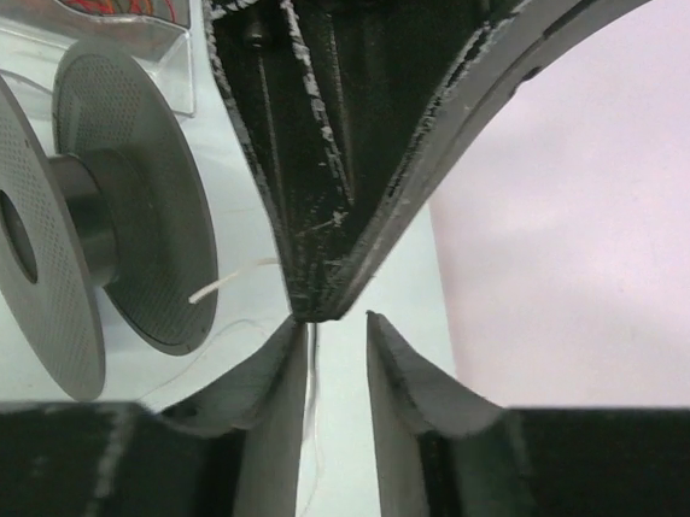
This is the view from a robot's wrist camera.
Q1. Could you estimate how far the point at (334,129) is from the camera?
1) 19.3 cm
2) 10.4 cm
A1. 2) 10.4 cm

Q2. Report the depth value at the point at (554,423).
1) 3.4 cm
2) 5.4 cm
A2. 1) 3.4 cm

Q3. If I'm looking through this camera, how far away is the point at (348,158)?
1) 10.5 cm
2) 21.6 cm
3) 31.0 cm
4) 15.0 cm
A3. 1) 10.5 cm

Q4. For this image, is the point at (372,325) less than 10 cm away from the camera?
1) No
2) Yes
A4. 1) No

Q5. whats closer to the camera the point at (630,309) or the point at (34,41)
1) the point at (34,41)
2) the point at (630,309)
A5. 1) the point at (34,41)

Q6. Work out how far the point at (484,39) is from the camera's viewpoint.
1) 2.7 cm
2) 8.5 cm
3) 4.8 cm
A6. 2) 8.5 cm

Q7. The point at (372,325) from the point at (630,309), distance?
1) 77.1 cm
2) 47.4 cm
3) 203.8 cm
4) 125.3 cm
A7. 2) 47.4 cm

